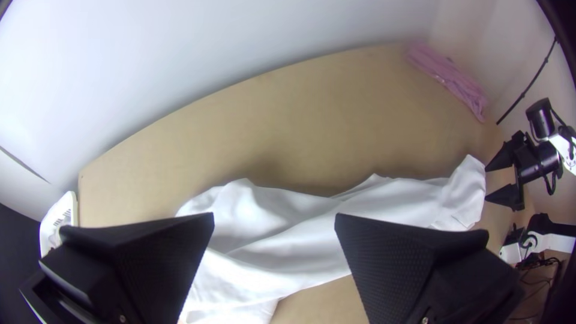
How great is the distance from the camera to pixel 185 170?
14.70 inches

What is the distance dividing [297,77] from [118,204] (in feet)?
1.635

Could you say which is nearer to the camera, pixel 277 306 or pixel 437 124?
pixel 277 306

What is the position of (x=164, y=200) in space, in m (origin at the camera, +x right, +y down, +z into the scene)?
(-0.207, 0.065, 0.351)

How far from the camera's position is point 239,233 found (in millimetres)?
266

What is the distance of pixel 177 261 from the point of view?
0.228 feet

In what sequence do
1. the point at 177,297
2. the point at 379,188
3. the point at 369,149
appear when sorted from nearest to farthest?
1. the point at 177,297
2. the point at 379,188
3. the point at 369,149

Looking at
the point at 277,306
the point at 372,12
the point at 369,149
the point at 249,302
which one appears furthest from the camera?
the point at 372,12

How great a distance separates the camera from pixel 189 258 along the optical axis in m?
0.080

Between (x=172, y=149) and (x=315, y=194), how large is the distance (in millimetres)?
299

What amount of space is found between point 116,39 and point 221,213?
0.459 metres

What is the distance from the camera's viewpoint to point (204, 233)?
0.097 m

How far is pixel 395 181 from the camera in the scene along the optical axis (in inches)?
11.85

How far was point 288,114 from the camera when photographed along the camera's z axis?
404 millimetres

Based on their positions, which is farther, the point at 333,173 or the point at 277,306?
the point at 333,173

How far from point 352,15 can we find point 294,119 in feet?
1.460

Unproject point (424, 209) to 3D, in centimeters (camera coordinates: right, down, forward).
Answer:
(22.9, 6.6, 24.8)

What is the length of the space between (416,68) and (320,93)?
13.24 inches

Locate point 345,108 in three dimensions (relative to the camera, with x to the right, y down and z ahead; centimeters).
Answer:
(14.9, -11.8, 39.7)

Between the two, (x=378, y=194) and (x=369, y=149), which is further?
(x=369, y=149)

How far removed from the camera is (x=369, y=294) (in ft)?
0.231

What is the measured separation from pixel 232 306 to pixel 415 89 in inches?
23.29

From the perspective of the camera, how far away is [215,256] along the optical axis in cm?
23.2
